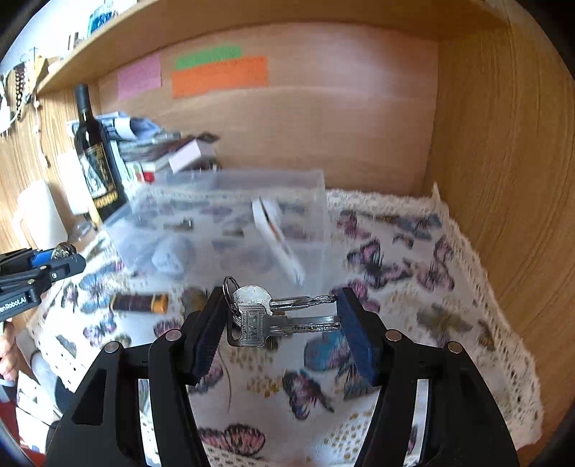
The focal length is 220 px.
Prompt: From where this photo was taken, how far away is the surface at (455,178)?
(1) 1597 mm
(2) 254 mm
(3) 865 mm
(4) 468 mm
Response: (2)

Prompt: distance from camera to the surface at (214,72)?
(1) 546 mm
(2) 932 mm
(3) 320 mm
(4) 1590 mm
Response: (3)

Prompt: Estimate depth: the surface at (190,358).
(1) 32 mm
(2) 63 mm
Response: (2)

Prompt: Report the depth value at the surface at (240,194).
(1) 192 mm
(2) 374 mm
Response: (2)

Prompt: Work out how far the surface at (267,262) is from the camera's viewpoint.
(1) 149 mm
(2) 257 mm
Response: (2)

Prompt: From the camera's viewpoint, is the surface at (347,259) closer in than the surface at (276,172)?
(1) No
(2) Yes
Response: (2)

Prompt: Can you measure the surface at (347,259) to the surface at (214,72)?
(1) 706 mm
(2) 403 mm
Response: (2)

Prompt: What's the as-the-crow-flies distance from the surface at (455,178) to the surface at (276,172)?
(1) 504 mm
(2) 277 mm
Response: (2)

